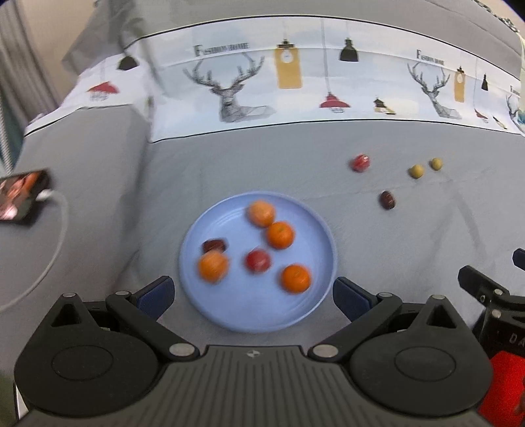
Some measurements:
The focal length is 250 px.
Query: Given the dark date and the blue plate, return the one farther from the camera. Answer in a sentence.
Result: It would be the dark date.
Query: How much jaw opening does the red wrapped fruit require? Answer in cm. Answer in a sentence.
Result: That'd be about 3.2 cm.
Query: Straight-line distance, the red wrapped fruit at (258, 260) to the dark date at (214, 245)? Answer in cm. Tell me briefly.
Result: ~6.1 cm
